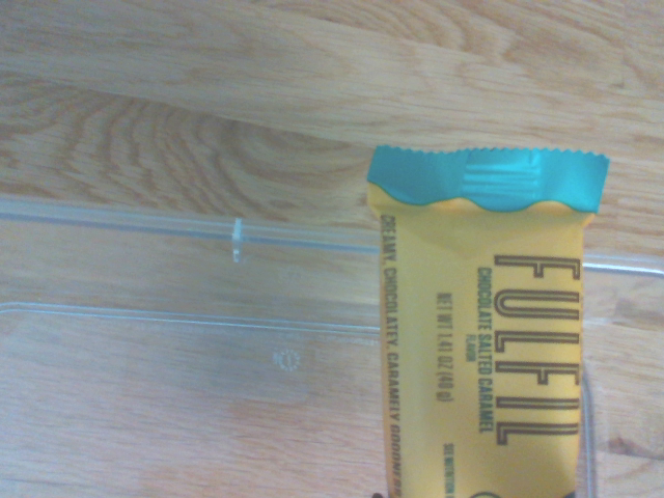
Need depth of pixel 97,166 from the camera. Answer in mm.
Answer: 234 mm
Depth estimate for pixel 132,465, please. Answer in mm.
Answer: 212 mm
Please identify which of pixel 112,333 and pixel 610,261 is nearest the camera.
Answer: pixel 112,333
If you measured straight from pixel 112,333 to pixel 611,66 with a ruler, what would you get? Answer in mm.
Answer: 234 mm
